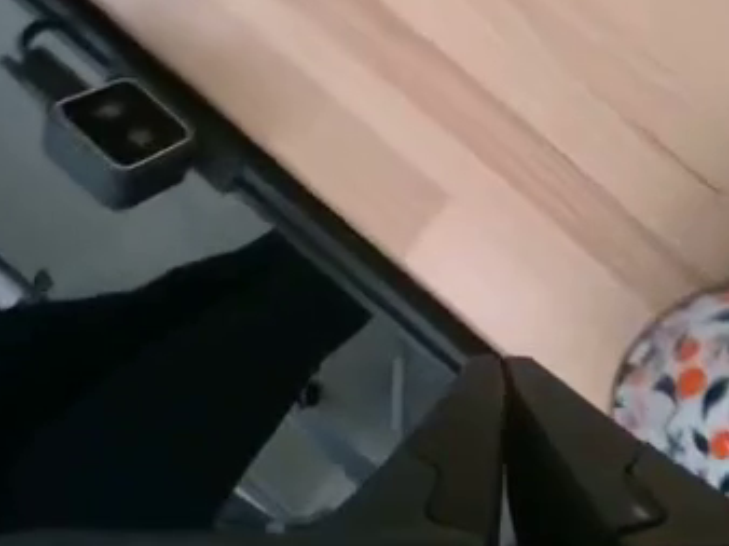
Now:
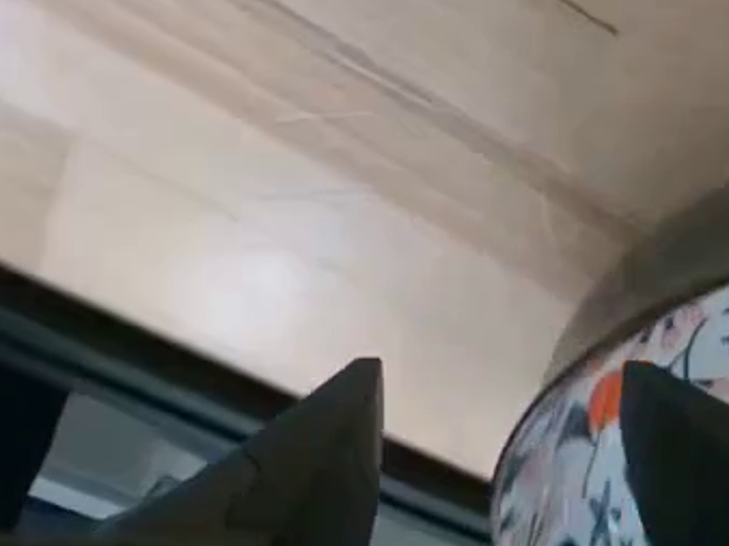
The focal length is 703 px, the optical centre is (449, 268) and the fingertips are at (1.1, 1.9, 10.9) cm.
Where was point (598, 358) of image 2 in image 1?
[683, 354]
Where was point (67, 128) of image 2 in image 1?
[448, 193]
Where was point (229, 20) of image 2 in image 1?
[547, 165]
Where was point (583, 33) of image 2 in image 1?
[706, 193]
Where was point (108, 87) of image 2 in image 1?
[477, 180]
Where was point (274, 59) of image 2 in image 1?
[562, 185]
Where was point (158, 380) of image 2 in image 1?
[429, 326]
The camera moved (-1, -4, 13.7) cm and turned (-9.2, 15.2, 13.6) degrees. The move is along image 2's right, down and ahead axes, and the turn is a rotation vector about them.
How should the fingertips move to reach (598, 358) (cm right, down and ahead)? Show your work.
Match in image 1: (683, 354)
Lens distortion: small
With the camera's turn undone = (683, 354) rotated by (9.2, -15.2, -13.6) degrees = (489, 207)
Shift in y = 207 - 358 = -151 px
Pixels from centre = 207 - 268 = -61 px
Depth = (focal length × move down - pixels from centre × move ahead) / shift = (703 × (-4) - (-61) × 13.7) / (-151) = (-2812 - (-835.7)) / (-151) = -1976.3 / (-151) = 13.1 cm
Right of the camera = (x - centre x) × depth / focal length = (598 - 449) × 13.1 / 703 = 2.8 cm
Down from the camera = (y - centre y) × depth / focal length = (358 - 268) × 13.1 / 703 = 1.7 cm
From the fingertips = (right, down, depth) - fingertips = (2.8, 1.7, 13.1) - (1.1, 1.9, 10.9) = (1.7, -0.2, 2.2) cm
Is that point where the fingertips would close? no
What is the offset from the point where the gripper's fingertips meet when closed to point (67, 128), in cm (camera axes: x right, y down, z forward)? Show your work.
Match in image 1: (448, 193)
Lens distortion: small
With the camera's turn undone = (448, 193) rotated by (9.2, -15.2, -13.6) degrees = (222, 96)
Shift in x = 222 - 67 = 155 px
Pixels from centre = 222 - 449 = -227 px
Depth = (focal length × move right - pixels from centre × move ahead) / shift = (703 × (-1) - (-227) × 13.7) / 155 = (-703 - (-3109.9)) / 155 = 2406.9 / 155 = 15.5 cm
Right of the camera = (x - centre x) × depth / focal length = (67 - 449) × 15.5 / 703 = -8.4 cm
Down from the camera = (y - centre y) × depth / focal length = (128 - 268) × 15.5 / 703 = -3.1 cm
From the fingertips = (right, down, depth) - fingertips = (-8.4, -3.1, 15.5) - (1.1, 1.9, 10.9) = (-9.5, -5.0, 4.6) cm
Is that point where the fingertips would close? no
